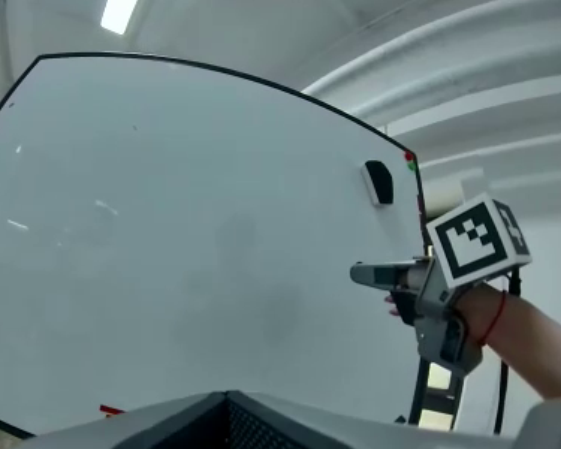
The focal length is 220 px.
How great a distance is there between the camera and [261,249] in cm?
41.2

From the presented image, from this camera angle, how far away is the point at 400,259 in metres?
0.562

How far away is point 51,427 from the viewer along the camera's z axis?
5.75 inches

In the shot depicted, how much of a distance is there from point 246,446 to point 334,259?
0.425 meters

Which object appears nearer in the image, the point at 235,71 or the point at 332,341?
the point at 332,341

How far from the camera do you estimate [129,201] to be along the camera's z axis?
0.342 metres

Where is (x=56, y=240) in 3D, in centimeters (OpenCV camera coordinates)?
(-37.2, 0.7, 26.4)

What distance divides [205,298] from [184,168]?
249 millimetres

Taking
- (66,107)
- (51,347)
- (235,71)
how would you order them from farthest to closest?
(235,71)
(66,107)
(51,347)

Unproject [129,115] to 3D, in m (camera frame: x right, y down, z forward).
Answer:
(-0.300, -0.249, 0.402)

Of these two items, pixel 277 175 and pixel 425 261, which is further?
pixel 277 175

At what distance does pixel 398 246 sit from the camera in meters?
0.573

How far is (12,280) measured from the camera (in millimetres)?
204

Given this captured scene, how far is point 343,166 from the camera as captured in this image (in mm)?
578

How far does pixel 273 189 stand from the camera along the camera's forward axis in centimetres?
46.8

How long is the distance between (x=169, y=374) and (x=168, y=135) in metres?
0.454

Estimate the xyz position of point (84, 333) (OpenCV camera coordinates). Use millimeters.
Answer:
(-301, 162, 236)

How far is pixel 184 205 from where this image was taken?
381 mm

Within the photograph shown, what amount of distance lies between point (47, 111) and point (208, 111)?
377mm

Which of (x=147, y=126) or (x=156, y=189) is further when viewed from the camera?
(x=147, y=126)

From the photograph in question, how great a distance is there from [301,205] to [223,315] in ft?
0.882

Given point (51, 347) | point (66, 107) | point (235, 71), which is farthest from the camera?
point (235, 71)

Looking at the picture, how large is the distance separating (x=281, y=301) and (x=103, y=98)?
0.585 m
